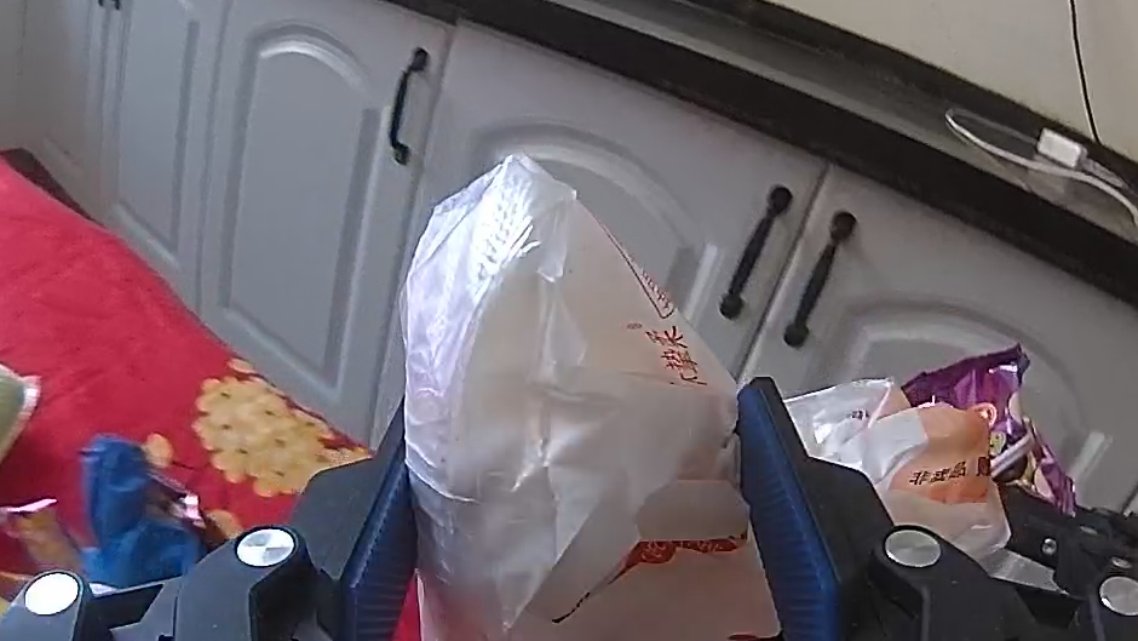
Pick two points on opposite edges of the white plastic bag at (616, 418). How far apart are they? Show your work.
Actual span ~ 4.9 cm
Opposite edges: (406, 453), (736, 399)
Apparent span = sqrt((736 - 406)**2 + (453 - 399)**2) = 334 px
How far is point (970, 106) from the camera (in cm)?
97.2
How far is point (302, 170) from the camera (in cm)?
89.5
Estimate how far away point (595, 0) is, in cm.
77.7
